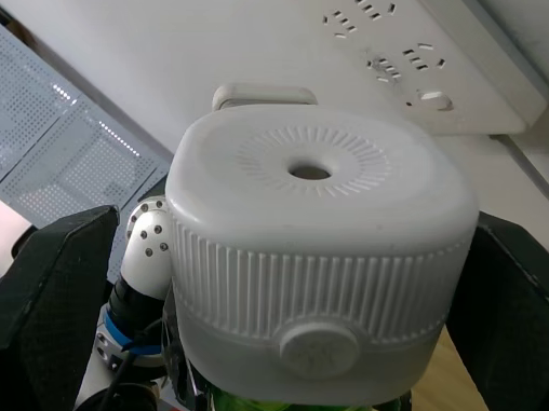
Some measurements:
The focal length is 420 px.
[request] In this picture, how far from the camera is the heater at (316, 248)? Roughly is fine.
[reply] roughly 7 centimeters
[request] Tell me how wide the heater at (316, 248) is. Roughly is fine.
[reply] roughly 5 centimeters
